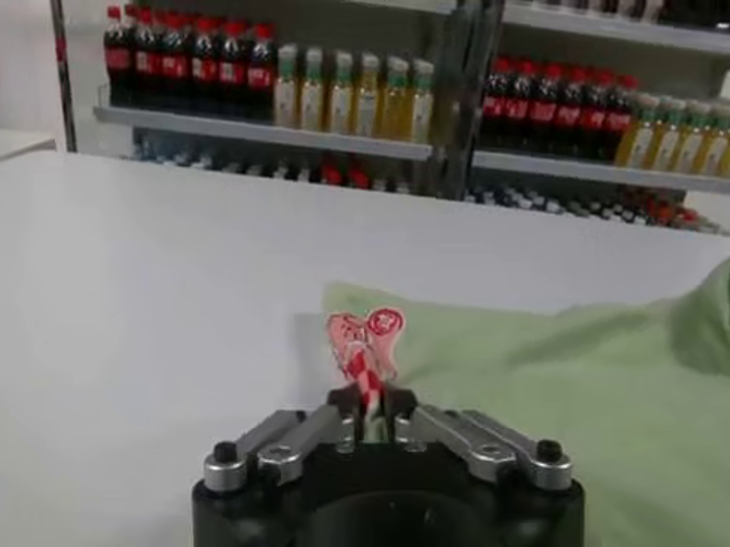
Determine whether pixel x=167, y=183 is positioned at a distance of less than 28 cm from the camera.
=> Nope
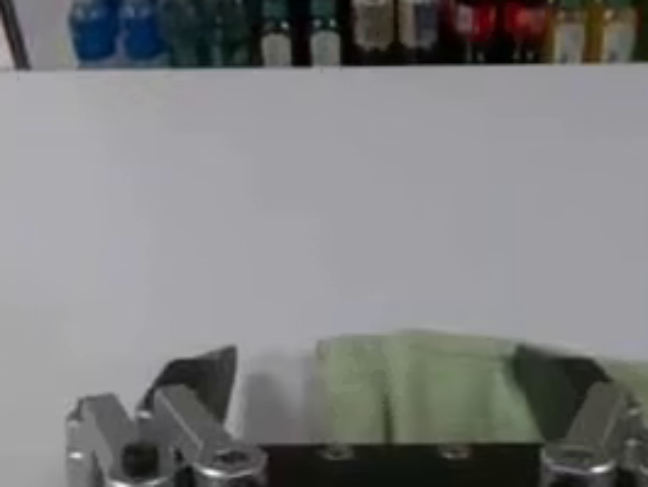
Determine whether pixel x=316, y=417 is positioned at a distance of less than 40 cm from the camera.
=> Yep
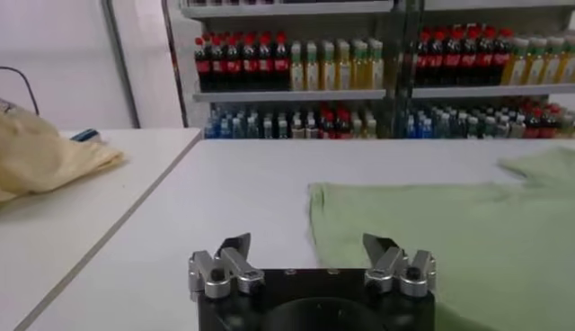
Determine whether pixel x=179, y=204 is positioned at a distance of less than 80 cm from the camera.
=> Yep
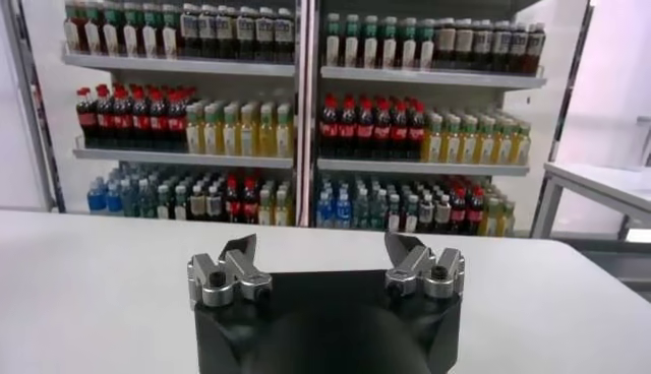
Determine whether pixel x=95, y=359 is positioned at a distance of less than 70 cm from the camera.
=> Yep
